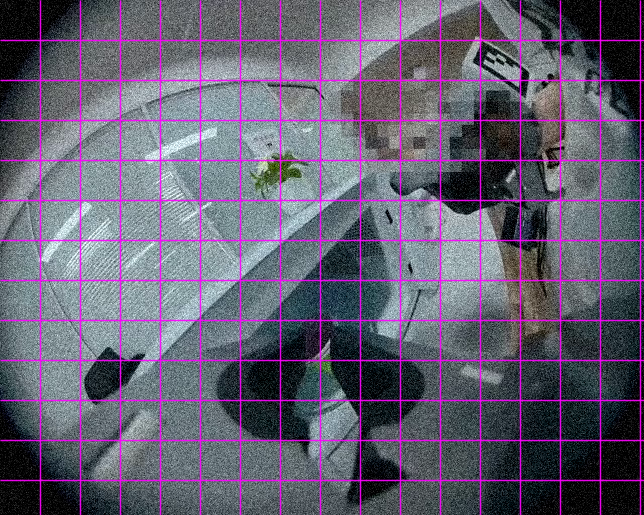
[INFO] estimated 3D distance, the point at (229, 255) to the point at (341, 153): 1.624 meters
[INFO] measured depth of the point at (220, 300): 0.080 meters
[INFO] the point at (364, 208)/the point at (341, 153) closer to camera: The point at (364, 208)
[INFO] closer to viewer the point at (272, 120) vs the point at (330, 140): The point at (272, 120)
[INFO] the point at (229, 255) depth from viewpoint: 0.796 meters
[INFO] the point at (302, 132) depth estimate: 1.192 meters
